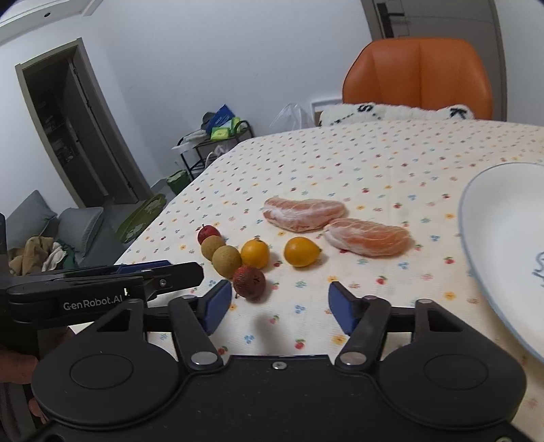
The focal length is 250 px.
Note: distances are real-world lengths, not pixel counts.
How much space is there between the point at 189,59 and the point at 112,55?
1.051m

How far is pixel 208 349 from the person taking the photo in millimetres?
61

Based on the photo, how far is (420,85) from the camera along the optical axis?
1.920 feet

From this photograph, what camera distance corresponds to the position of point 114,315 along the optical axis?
7.1cm

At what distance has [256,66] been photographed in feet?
4.949

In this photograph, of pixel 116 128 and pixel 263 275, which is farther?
pixel 116 128

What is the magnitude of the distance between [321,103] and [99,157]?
8.239 ft

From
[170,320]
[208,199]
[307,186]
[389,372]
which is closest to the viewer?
[389,372]

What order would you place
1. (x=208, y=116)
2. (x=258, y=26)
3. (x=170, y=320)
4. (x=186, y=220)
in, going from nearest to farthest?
(x=170, y=320) < (x=186, y=220) < (x=258, y=26) < (x=208, y=116)

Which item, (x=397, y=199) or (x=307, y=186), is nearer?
(x=397, y=199)

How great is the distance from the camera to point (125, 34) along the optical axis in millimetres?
1506

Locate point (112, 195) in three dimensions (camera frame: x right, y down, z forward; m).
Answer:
(-2.159, -0.383, 2.755)

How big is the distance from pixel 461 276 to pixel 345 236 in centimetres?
9.6

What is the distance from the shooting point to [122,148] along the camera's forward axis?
215.7cm

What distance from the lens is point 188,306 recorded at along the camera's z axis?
0.286 feet

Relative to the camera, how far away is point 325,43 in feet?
4.143

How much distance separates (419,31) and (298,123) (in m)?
0.996

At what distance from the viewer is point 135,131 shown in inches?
88.49

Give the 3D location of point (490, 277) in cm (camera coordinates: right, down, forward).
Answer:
(13.7, 3.4, 12.0)

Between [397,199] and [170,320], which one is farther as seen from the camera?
[397,199]

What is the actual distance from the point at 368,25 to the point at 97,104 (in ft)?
8.145

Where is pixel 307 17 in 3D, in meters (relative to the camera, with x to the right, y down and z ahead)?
(0.174, -1.282, 1.177)

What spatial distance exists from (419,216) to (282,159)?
0.778 feet
